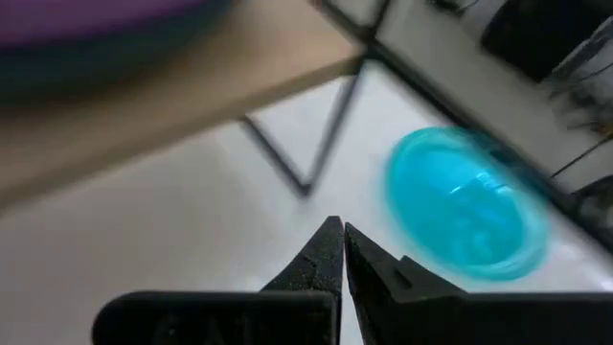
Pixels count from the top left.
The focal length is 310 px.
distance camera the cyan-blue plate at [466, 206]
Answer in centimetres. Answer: Estimated at 28.7 cm.
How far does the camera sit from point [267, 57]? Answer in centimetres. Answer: Depth: 33.8 cm.
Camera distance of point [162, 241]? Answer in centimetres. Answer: Point [162, 241] sits about 21.9 cm away.
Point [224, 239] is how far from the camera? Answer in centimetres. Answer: That's 22.9 cm.
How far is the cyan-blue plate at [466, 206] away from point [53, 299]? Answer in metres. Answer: It's about 0.323 m.
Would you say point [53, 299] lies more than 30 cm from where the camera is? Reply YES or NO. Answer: NO
